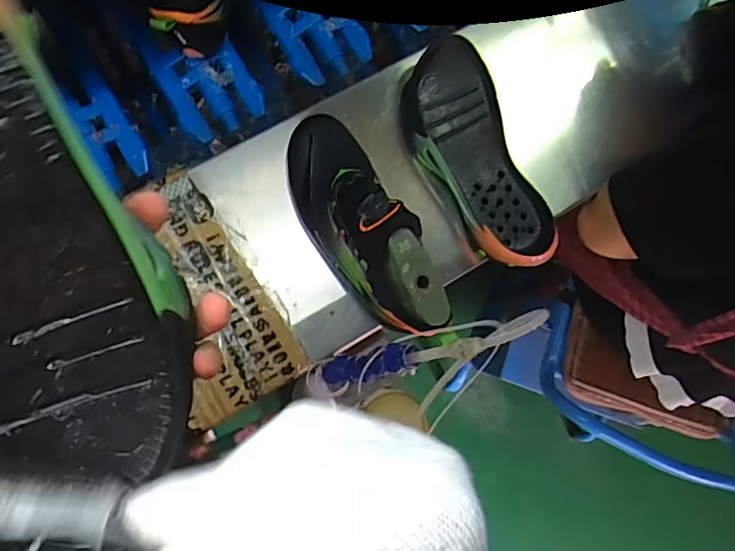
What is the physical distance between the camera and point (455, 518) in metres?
0.166

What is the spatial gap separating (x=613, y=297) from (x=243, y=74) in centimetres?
56.3

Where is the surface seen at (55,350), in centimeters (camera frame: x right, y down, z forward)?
(-12.1, 2.9, 20.8)

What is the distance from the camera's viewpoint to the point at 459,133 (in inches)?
22.61

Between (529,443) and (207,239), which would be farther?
(529,443)

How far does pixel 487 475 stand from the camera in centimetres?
166.5

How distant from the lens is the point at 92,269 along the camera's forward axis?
20.2cm

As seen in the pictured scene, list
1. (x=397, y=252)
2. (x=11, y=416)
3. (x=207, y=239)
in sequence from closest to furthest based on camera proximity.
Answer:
(x=11, y=416), (x=397, y=252), (x=207, y=239)

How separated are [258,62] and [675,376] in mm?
716

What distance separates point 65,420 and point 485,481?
5.392 ft

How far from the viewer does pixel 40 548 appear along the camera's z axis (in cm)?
19.9

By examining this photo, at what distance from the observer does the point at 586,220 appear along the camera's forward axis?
2.084 ft

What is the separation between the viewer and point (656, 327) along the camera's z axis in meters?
0.680

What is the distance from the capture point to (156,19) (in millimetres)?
486

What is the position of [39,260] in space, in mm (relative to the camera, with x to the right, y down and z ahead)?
(-120, -5, 195)

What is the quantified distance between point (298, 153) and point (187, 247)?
5.77 inches

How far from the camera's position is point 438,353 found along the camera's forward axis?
414mm

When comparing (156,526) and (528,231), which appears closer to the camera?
(156,526)

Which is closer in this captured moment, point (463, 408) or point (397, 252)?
point (397, 252)

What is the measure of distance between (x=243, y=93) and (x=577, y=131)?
592 millimetres

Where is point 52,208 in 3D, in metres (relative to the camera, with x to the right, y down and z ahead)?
(-0.111, -0.024, 0.189)

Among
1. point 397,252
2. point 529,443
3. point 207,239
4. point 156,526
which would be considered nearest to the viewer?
point 156,526

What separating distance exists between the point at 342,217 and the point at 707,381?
1.979 feet
